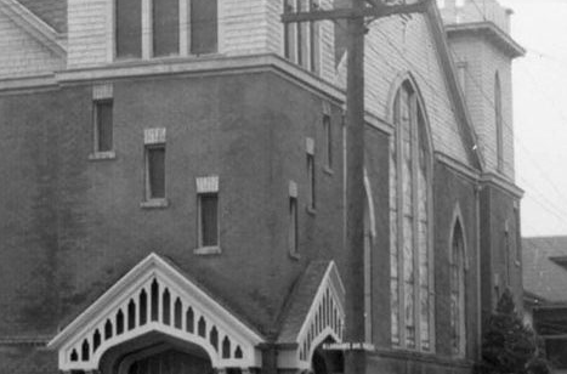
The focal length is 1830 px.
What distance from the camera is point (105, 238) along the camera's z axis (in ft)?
117

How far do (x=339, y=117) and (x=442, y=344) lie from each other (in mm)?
11932

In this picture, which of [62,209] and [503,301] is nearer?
[62,209]

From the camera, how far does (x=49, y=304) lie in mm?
37047

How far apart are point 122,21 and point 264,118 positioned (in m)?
3.63

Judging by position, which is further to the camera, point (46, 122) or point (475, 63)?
point (475, 63)

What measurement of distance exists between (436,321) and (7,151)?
15.8 meters

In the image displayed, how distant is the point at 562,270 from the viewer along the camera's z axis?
217ft

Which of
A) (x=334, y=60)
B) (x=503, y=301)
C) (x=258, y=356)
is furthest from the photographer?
(x=503, y=301)

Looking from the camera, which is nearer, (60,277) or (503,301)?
(60,277)

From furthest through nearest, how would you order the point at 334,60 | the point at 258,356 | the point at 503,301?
the point at 503,301
the point at 334,60
the point at 258,356

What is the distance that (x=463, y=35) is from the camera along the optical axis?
56.9 meters

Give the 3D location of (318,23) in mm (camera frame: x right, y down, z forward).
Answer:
(744, -3466, 39046)

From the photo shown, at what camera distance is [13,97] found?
124ft

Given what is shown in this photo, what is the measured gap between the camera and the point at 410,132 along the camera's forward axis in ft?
158

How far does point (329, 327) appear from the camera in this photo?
36383 mm

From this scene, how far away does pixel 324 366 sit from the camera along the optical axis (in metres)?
37.7

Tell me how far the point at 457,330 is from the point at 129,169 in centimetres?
1814

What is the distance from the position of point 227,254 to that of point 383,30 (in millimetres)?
12931

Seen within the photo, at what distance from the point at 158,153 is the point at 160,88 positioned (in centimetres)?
128

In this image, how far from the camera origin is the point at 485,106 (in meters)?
55.9

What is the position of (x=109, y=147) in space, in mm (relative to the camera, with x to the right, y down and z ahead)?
(-3411, -777, 35929)

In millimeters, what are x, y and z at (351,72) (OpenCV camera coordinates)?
(1081, -1830, 29365)
